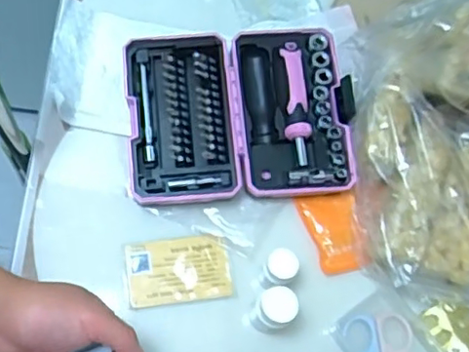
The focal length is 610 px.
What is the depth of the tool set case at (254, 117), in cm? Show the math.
Edge pixels: (129, 111), (355, 111)
Physical size ≈ 19.4 cm
Apparent size = 355 - 129 = 226 px
Distance = focal length · physical size / apparent size = 610 · 19.4 / 226 = 52.4 cm
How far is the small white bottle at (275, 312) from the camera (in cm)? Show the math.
Edge pixels: (251, 311), (299, 311)
Physical size ≈ 3.8 cm
Apparent size = 299 - 251 = 48 px
Distance = focal length · physical size / apparent size = 610 · 3.8 / 48 = 48.3 cm
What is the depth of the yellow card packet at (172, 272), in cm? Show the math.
Edge pixels: (125, 278), (230, 264)
Physical size ≈ 8.8 cm
Apparent size = √((230 - 125)² + (278 - 264)²) = 106 px
Distance = focal length · physical size / apparent size = 610 · 8.8 / 106 = 50.6 cm
